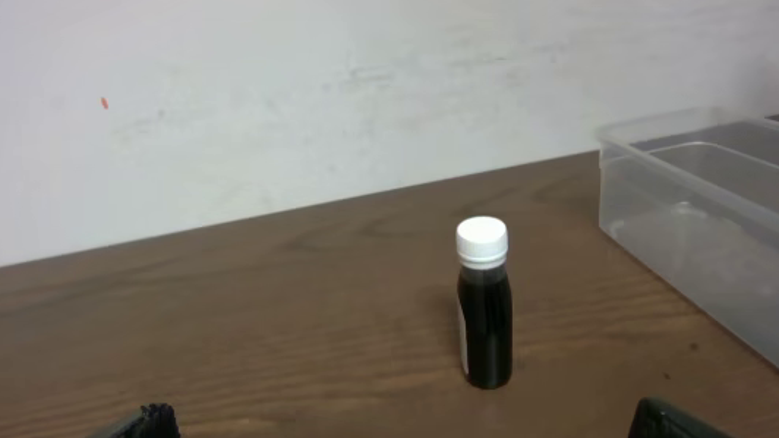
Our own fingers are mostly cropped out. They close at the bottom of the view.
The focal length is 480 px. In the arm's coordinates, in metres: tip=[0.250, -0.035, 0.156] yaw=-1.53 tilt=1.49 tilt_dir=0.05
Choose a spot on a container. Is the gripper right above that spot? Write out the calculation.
Container: pixel (722, 211)
Where the gripper would land: below the picture
Error right in the picture: about 0.209 m
Error up in the picture: about 0.218 m
Picture right, in the arm's axes = (cos(yaw), sin(yaw)) = (cos(-1.53), sin(-1.53)) = (0.041, -0.999)
Picture up, in the arm's axes = (-sin(yaw), cos(yaw)) = (0.999, 0.041)
Move = error right * picture right + error up * picture up = 0.209 * (0.041, -0.999) + 0.218 * (0.999, 0.041) = (0.226, -0.200) m
New position = tip + move = (0.250, -0.035) + (0.226, -0.200) = (0.476, -0.235) m
Distance to move = sqrt(0.226^2 + (-0.200)^2) = 0.302 m
Lined up (within 0.02 m)? 0.302 >= 0.02, so no
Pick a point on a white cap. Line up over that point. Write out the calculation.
White cap: pixel (482, 229)
Where the gripper would land: below the picture
Error right in the picture: about 0.047 m
Error up in the picture: about 0.184 m
Picture right, in the arm's axes = (cos(yaw), sin(yaw)) = (cos(-1.53), sin(-1.53)) = (0.041, -0.999)
Picture up, in the arm's axes = (-sin(yaw), cos(yaw)) = (0.999, 0.041)
Move = error right * picture right + error up * picture up = 0.047 * (0.041, -0.999) + 0.184 * (0.999, 0.041) = (0.186, -0.039) m
New position = tip + move = (0.250, -0.035) + (0.186, -0.039) = (0.436, -0.074) m
Distance to move = sqrt(0.186^2 + (-0.039)^2) = 0.190 m
Lined up before moving (within 0.02 m)? 0.190 >= 0.02, so no
